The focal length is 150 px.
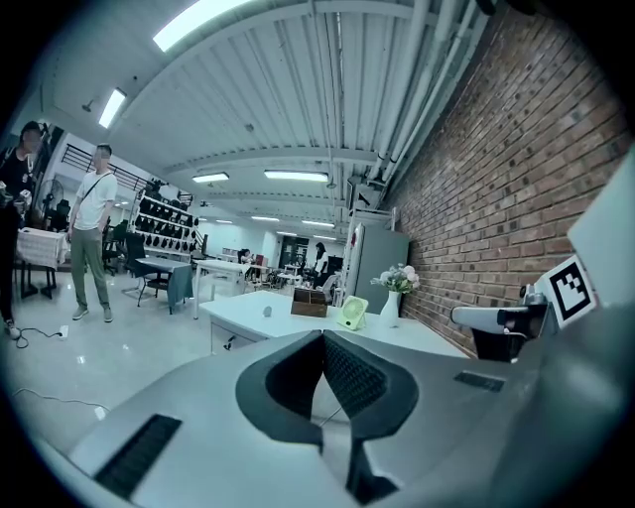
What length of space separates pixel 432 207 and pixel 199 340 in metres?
2.738

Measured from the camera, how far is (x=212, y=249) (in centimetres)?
451.7

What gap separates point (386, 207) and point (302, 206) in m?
2.528

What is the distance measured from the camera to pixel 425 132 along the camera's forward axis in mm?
1183

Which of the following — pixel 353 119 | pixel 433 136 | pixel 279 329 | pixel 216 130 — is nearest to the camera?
pixel 279 329

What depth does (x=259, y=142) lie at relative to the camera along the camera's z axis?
216.7 cm

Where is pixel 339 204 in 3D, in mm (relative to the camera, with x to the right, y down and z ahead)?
(543, -1421, 4011)

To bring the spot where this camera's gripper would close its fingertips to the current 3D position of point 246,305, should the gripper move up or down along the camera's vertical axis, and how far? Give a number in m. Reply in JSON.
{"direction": "down", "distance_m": 0.220}

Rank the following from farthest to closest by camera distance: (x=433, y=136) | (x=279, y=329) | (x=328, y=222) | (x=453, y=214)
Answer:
(x=328, y=222) > (x=433, y=136) > (x=453, y=214) > (x=279, y=329)

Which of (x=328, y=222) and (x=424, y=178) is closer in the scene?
(x=424, y=178)

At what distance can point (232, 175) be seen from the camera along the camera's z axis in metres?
3.332

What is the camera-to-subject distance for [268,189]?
13.068ft

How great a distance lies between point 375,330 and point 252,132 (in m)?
3.040

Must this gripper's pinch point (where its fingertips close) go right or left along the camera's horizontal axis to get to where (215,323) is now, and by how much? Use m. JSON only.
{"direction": "left", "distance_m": 0.523}

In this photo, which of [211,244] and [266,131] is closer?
[266,131]

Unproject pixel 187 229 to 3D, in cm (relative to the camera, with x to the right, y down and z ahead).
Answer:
(-425.6, -84.9, 385.0)

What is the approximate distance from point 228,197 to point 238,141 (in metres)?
2.517

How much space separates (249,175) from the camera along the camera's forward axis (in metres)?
3.306

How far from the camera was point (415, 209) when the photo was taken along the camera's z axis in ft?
4.952

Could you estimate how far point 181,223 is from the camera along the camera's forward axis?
11.871ft

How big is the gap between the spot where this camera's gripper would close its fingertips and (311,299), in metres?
0.796

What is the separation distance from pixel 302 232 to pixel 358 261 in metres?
3.186

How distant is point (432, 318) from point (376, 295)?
0.588m

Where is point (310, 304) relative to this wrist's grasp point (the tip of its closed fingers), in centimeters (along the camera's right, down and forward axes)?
(-6.2, 20.5, 67.6)

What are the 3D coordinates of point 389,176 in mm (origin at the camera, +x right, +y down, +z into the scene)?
(1031, -1196, 1971)

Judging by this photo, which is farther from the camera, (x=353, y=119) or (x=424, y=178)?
(x=353, y=119)

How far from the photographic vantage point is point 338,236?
4360mm
